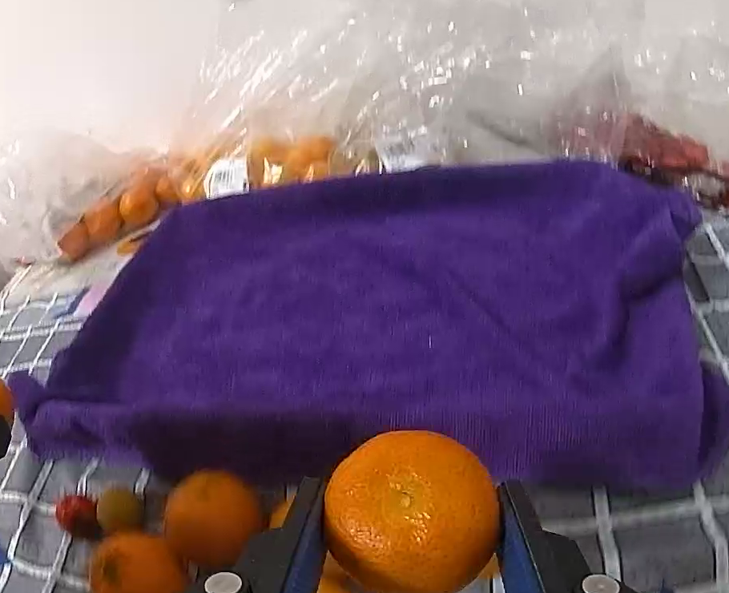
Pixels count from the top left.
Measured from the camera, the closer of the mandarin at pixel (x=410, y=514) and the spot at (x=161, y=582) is the mandarin at pixel (x=410, y=514).
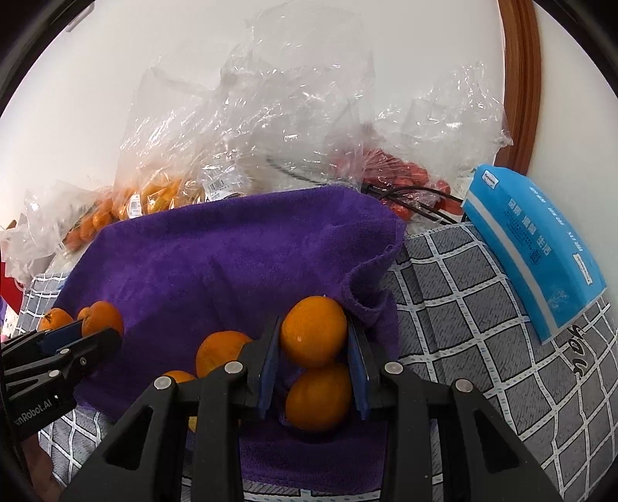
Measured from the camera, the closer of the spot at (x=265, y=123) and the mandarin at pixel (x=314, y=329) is the mandarin at pixel (x=314, y=329).
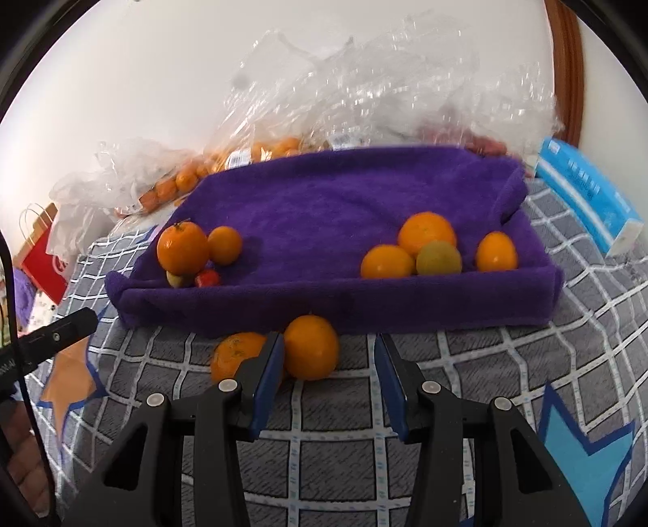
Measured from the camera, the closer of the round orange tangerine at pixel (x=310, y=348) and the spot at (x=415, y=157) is the round orange tangerine at pixel (x=310, y=348).
